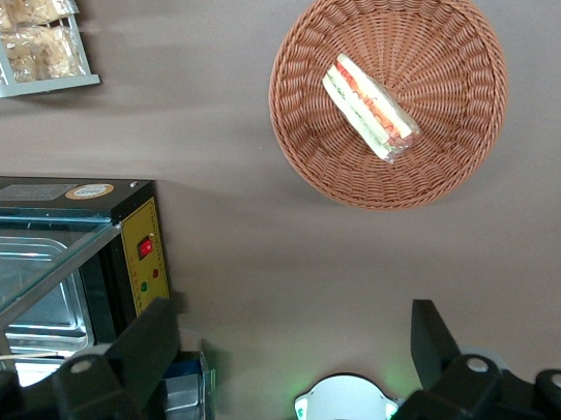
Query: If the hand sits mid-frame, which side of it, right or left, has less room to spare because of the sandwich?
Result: Right
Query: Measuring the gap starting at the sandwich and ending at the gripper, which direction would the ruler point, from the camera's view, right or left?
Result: Left
